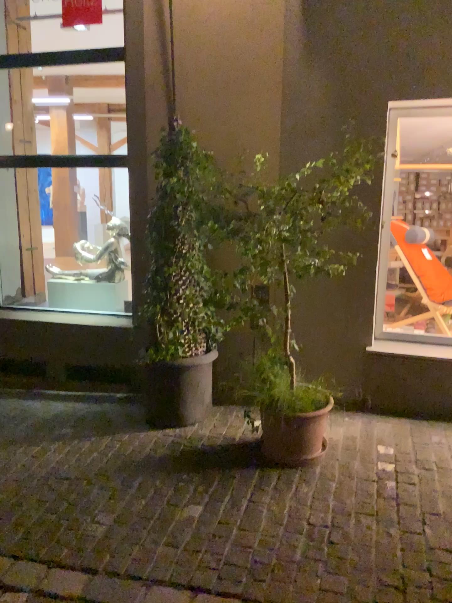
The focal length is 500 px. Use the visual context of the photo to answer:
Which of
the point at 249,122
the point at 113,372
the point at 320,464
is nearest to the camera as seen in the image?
the point at 320,464

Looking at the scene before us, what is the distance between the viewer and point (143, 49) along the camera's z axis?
12.6ft

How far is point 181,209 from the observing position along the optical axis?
11.1 ft

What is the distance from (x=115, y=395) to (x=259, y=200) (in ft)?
7.75

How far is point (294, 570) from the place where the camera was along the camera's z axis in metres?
2.18

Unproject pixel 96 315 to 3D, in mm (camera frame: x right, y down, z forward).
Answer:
(-1152, 186, 4496)

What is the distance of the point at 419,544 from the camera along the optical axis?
2.35 metres

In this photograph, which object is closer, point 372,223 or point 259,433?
point 259,433

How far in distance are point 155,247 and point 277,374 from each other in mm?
1260

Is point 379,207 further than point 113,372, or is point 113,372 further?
point 113,372

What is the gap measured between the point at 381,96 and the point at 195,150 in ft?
4.41

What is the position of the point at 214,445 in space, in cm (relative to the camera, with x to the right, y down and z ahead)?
(-7, 94, 314)

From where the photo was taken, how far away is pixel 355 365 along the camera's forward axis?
3840mm

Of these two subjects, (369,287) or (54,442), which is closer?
(54,442)

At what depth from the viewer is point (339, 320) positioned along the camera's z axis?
12.6 ft

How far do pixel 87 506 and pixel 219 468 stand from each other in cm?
78

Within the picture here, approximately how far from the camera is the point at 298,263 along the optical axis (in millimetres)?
2486

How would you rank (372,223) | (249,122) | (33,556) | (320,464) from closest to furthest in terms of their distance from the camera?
(33,556), (320,464), (372,223), (249,122)

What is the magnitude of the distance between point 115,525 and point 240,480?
0.75 meters

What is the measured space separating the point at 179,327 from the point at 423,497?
1.81 meters

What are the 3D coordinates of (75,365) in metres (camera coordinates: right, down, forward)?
(-1.35, 0.63, 4.51)

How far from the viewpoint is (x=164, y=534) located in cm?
245

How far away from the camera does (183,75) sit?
382 cm
